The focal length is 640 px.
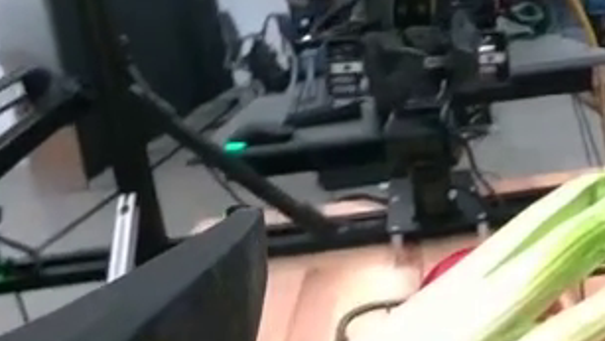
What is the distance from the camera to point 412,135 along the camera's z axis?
28.80 inches

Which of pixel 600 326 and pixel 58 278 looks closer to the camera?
pixel 600 326

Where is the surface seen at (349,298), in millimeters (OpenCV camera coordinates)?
(52, 131, 672)

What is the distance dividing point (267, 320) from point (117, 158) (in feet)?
0.923

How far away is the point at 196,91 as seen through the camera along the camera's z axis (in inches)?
224.10

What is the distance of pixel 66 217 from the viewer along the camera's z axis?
4255 mm

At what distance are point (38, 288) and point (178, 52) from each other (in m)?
4.820

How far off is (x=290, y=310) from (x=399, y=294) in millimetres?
112

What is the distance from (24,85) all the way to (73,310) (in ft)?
2.673

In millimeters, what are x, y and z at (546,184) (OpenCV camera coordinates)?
(334, 20, 836)

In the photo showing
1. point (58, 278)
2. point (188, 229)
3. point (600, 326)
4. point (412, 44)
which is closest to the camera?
point (600, 326)

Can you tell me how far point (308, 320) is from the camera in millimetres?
650

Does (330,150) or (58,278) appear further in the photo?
(330,150)

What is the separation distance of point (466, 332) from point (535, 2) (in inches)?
53.21

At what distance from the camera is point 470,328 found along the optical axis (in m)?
0.234

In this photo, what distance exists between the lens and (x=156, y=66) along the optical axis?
5316 millimetres

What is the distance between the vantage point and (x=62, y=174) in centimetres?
520.2

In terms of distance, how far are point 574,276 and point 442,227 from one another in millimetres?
506

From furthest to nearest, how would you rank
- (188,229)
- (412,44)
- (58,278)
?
(188,229) → (58,278) → (412,44)

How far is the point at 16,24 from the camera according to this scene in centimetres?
529.6

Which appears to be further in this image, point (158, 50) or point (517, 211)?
point (158, 50)

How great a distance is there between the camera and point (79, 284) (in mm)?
867

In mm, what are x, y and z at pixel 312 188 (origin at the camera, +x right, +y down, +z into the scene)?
(22, 30, 1141)
